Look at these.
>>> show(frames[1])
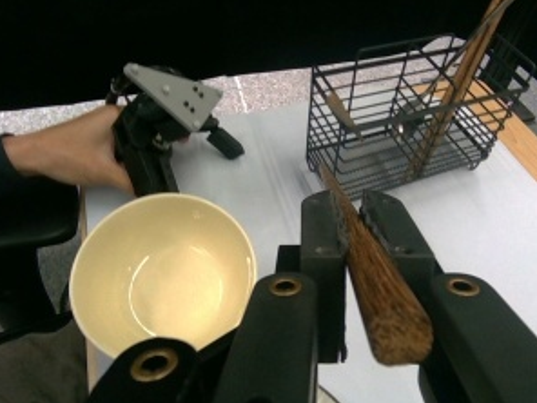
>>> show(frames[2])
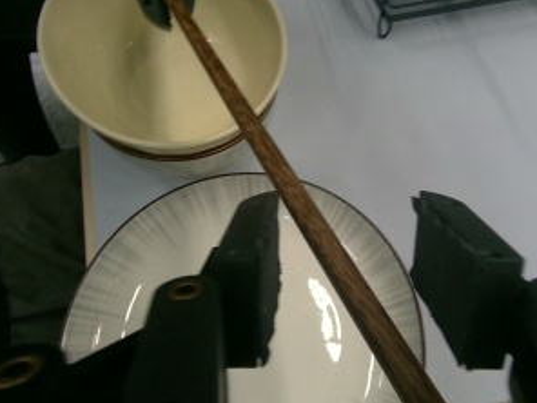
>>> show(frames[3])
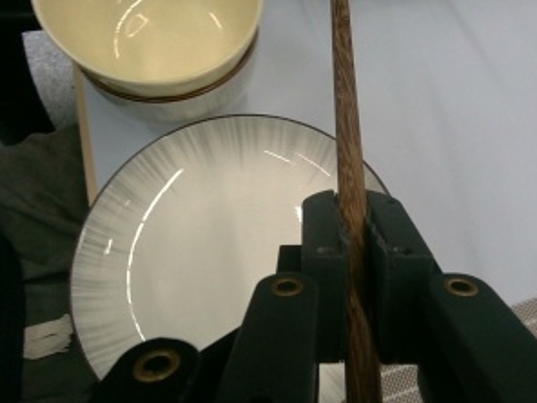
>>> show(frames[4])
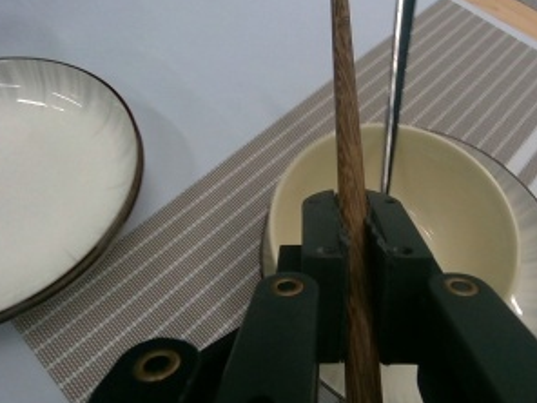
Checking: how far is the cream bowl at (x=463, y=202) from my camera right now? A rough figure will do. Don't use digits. twenty-one centimetres
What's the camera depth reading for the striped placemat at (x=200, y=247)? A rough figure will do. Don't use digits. twenty-six centimetres
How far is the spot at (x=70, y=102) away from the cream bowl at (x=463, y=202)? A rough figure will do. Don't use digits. twenty-seven centimetres
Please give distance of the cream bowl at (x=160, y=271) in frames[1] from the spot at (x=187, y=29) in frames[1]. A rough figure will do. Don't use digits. ninety-six centimetres
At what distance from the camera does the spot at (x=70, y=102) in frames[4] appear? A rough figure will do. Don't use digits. twenty-nine centimetres
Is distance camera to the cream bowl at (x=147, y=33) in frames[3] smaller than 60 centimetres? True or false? true
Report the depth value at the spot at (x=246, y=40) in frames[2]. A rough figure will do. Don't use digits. twenty-five centimetres
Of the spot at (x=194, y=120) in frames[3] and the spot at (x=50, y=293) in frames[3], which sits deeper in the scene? the spot at (x=50, y=293) in frames[3]
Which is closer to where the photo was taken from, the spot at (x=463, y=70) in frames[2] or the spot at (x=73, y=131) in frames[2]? the spot at (x=463, y=70) in frames[2]
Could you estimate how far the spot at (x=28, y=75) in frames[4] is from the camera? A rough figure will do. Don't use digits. twenty-nine centimetres
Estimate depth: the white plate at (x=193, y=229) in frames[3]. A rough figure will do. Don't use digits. twenty-five centimetres
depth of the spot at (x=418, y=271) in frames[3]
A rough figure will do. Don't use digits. eight centimetres
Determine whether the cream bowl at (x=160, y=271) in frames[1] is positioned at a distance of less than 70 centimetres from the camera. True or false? true
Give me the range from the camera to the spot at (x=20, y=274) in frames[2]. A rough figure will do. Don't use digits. thirty-four centimetres
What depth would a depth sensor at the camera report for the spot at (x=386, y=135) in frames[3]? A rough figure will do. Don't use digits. twenty-nine centimetres
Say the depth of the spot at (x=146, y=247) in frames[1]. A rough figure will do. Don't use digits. thirty-three centimetres
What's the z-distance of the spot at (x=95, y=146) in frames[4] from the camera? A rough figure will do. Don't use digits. twenty-eight centimetres
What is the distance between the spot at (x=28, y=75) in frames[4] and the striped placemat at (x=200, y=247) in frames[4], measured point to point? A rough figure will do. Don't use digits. seventeen centimetres
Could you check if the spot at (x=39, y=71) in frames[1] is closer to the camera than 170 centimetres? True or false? true
